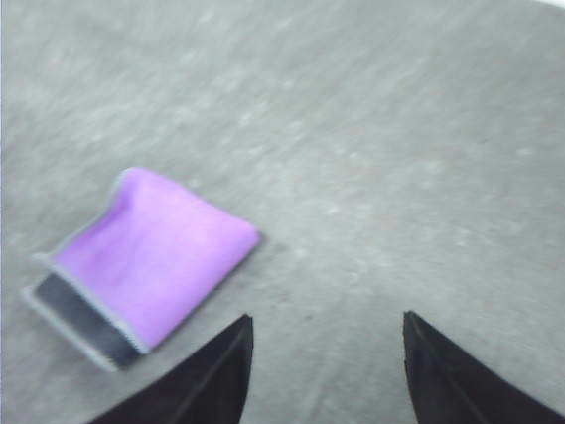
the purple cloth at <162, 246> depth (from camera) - 34.0 cm
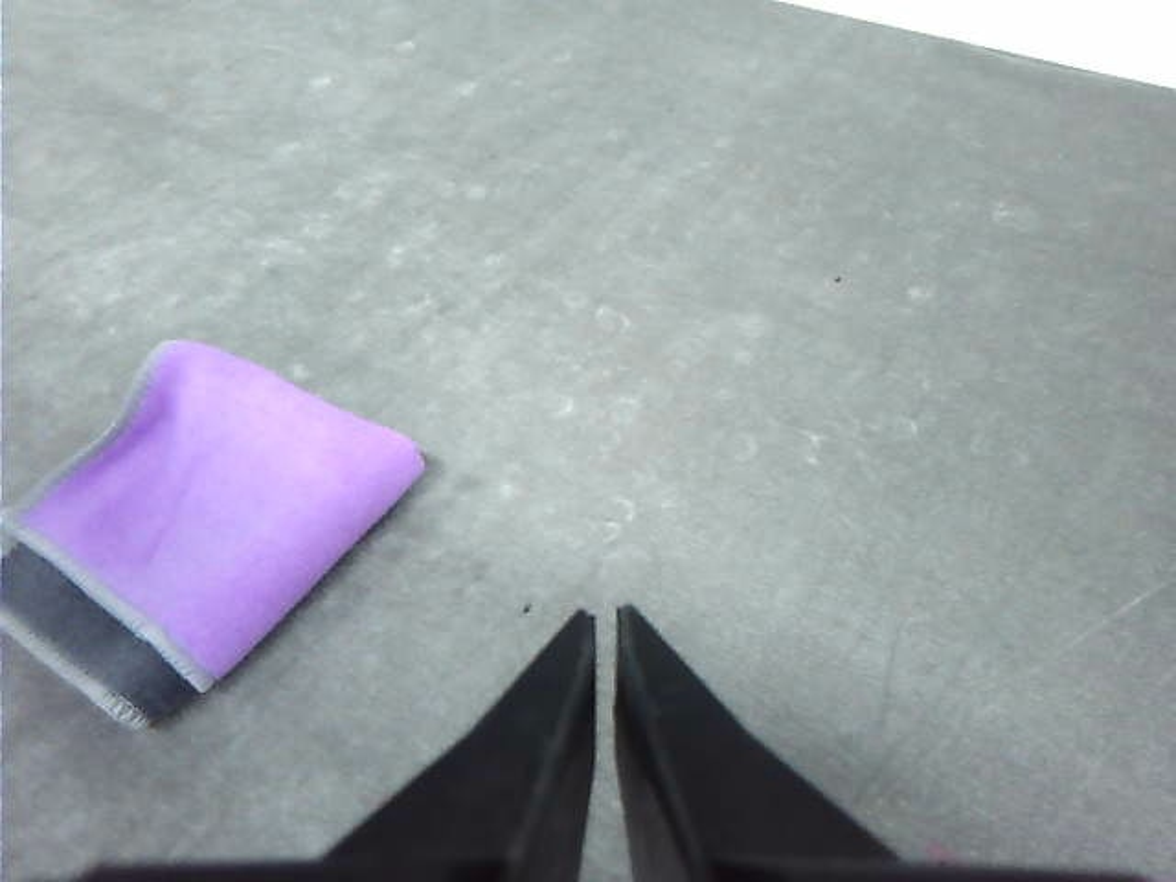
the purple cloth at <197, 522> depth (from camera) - 31.4 cm
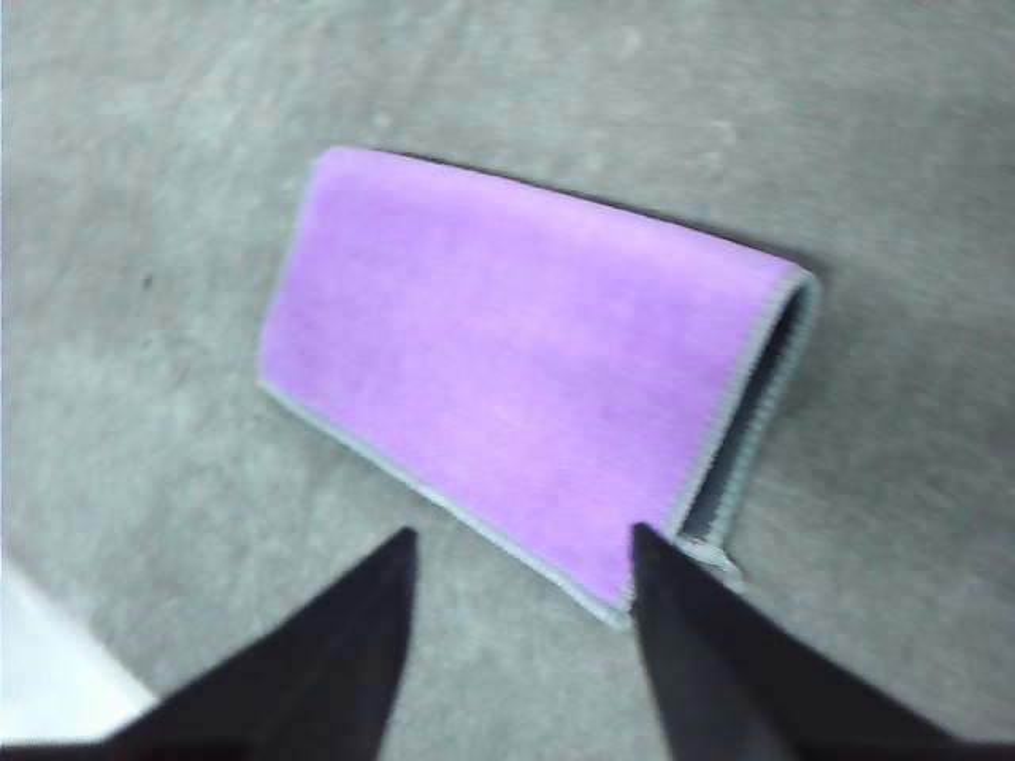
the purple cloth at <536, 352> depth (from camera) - 26.9 cm
